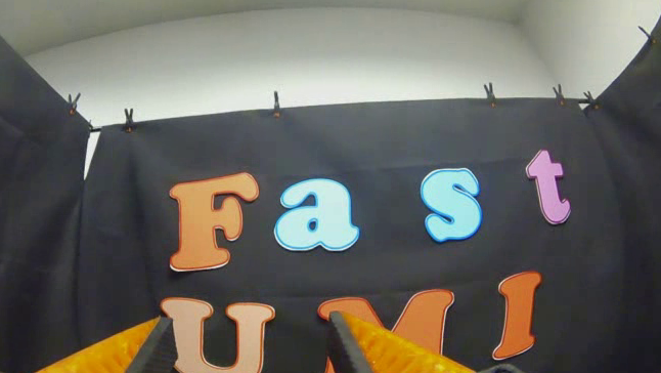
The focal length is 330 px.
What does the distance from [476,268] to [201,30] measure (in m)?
1.745

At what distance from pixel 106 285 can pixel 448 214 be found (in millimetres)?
948

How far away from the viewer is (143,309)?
719 mm

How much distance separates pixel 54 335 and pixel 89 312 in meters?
0.143

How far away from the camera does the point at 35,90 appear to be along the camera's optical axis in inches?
22.52

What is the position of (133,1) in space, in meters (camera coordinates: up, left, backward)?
(1.209, 1.039, -1.326)

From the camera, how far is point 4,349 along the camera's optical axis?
1.172ft

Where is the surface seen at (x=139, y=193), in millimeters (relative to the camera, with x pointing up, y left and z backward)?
(-27, 524, -796)

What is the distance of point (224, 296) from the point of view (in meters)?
0.732

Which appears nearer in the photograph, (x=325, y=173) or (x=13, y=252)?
(x=13, y=252)

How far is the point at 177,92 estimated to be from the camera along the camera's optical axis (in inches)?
53.03

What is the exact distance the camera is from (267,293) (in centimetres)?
74.2

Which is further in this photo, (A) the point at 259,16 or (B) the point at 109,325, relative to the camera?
(A) the point at 259,16

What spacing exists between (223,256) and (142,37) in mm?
1519

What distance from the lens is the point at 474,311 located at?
738mm

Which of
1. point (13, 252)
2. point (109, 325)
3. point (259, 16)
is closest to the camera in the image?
point (13, 252)

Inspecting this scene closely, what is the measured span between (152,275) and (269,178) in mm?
431

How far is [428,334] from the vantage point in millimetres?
707

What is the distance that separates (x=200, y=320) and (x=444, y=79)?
5.316ft

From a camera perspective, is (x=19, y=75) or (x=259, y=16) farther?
(x=259, y=16)

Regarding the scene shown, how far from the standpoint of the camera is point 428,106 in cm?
99.3

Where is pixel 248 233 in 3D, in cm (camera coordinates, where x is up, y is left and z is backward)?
(-13.6, 20.4, -80.2)

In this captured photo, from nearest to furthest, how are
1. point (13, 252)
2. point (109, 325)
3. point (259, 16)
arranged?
1. point (13, 252)
2. point (109, 325)
3. point (259, 16)
